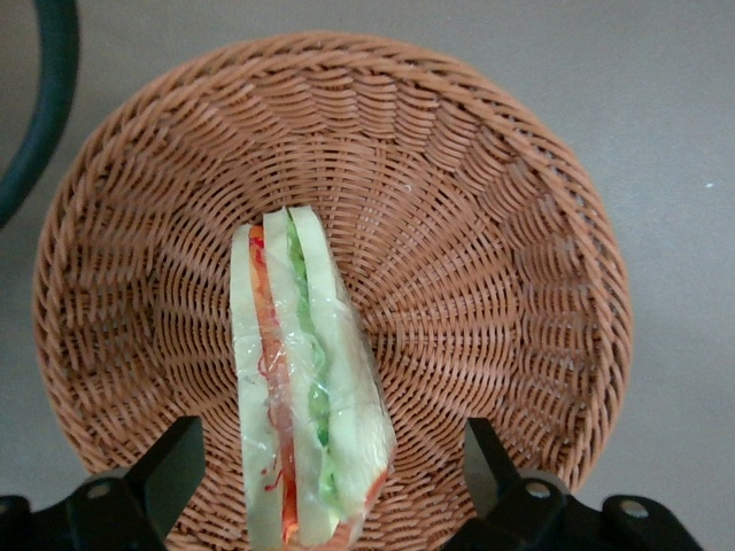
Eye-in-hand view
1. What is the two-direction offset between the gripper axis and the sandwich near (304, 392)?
1.3 cm to the left and 0.8 cm up.
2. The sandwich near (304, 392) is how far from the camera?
About 17.3 cm.
